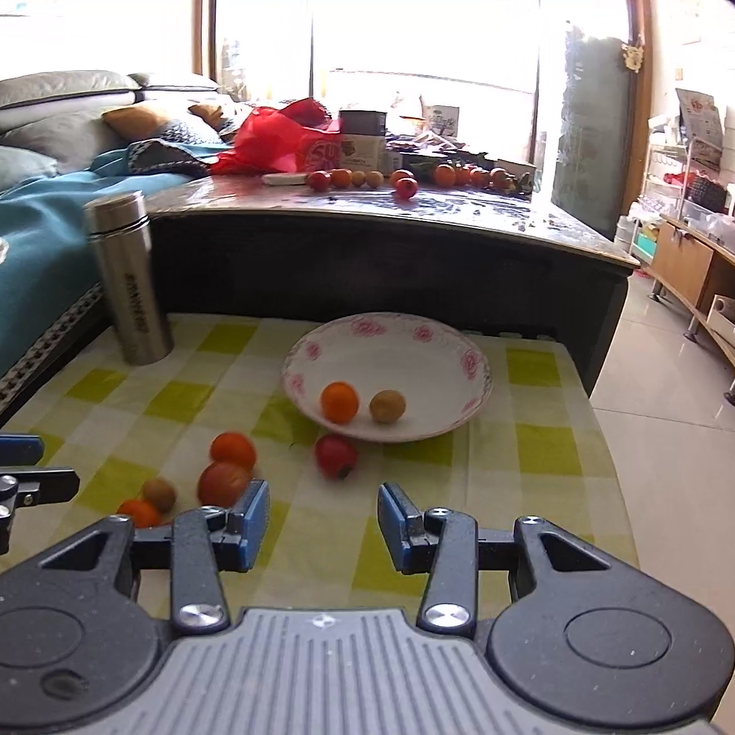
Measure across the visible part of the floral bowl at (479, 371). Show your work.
True span ≈ 17.9 cm
Edges: (282, 367), (489, 388)
Span in pixels = sqrt((489 - 282)^2 + (388 - 367)^2) = 208 px
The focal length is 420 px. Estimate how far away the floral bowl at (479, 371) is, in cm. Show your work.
Distance = focal length * true span / span in pixels = 420 * 17.9 / 208 = 36.1 cm
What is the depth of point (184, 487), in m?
0.308
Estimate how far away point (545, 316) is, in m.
0.421
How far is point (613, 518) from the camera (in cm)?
25.0
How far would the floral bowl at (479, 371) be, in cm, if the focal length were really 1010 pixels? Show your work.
Distance = focal length * true span / span in pixels = 1010 * 17.9 / 208 = 86.9 cm
